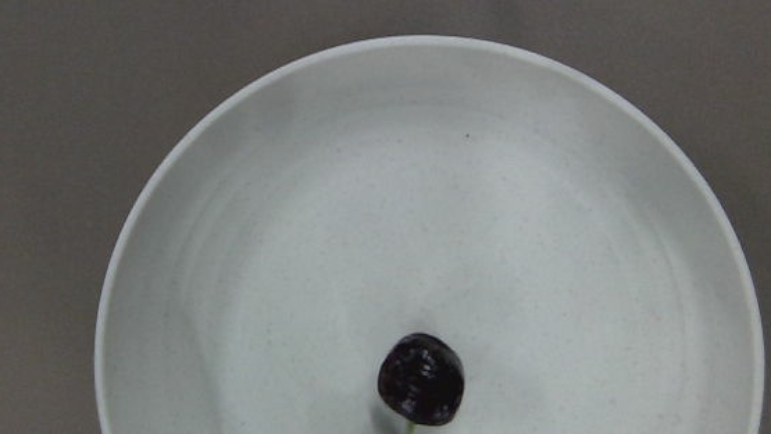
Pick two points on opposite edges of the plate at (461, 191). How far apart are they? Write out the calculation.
True size ≈ 19.2 cm
Edges: (107, 274), (748, 274)
Size in the image = 748 - 107 = 641 px
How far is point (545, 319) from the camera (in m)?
0.216
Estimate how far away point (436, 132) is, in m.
0.215
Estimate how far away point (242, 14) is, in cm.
22.4
